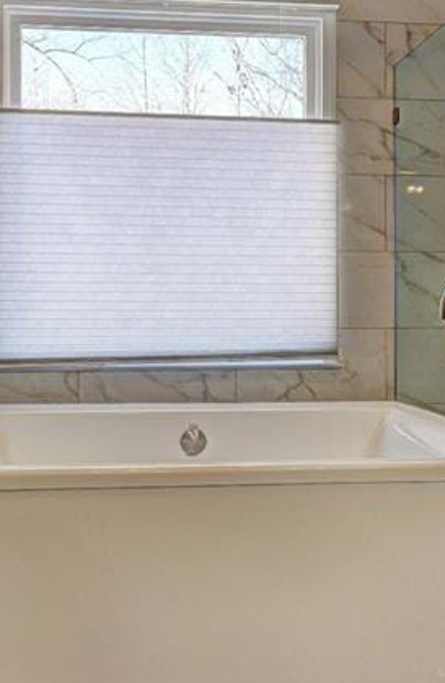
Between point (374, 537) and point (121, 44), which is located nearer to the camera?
point (374, 537)

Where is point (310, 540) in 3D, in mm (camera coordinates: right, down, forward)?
(188, 425, 1651)

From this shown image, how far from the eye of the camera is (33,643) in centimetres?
160

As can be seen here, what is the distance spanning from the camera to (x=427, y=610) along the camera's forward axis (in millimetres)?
1704

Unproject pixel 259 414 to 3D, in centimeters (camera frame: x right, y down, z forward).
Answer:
(13, 25, 267)

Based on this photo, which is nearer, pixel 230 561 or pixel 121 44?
pixel 230 561

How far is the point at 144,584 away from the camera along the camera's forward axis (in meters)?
1.62

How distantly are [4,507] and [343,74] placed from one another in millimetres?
2103

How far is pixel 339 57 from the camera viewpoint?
294 cm

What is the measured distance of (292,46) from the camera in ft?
9.73

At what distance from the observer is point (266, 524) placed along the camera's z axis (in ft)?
5.36

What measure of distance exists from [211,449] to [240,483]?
1.01m

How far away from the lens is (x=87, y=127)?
279cm

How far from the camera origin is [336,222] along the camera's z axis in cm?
293

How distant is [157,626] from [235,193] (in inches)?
66.3

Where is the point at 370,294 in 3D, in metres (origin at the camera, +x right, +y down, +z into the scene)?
(0.56, -0.18, 2.96)

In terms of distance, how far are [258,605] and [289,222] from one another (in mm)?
1601

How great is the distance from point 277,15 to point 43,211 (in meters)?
1.12

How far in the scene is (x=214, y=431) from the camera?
2.64 metres

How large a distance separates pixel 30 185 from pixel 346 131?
117 cm

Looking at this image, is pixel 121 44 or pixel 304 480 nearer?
pixel 304 480
